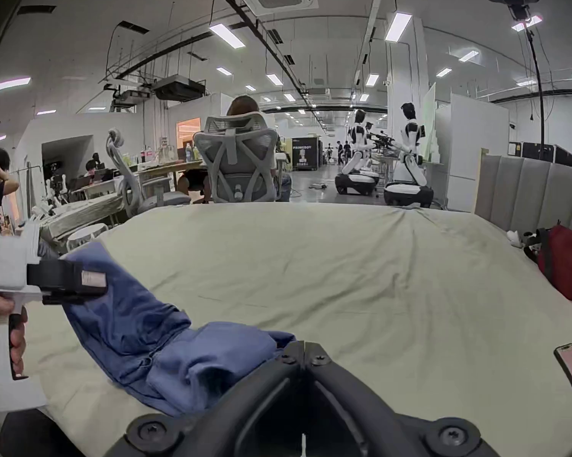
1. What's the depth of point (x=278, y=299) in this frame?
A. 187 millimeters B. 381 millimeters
B
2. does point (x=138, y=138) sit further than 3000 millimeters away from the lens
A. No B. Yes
B
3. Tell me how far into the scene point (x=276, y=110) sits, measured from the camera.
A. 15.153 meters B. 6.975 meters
B
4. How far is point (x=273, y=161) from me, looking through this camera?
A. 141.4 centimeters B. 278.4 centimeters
A
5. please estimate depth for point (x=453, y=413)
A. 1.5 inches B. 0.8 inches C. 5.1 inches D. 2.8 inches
C
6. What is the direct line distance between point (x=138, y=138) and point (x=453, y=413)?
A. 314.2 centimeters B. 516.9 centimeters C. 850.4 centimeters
C
